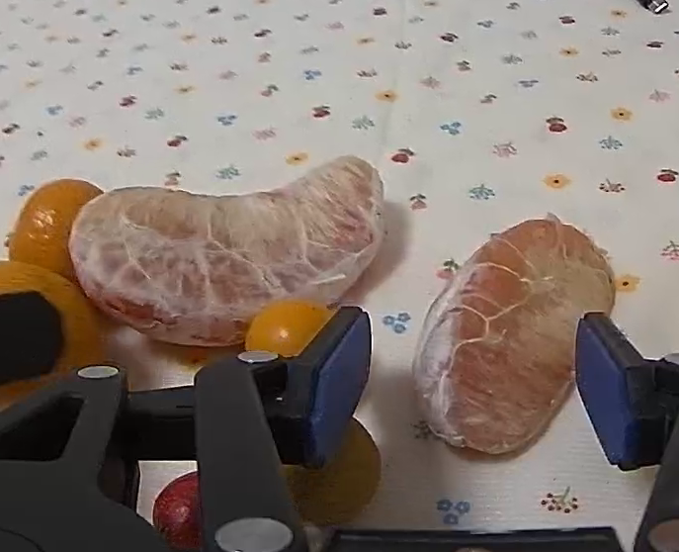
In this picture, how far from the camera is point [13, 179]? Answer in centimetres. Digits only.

27.0

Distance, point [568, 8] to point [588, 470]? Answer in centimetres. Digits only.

23.5

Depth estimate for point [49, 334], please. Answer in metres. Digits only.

0.154

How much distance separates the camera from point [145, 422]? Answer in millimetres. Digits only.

94

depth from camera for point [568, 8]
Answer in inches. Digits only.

12.3

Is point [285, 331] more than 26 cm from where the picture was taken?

No.

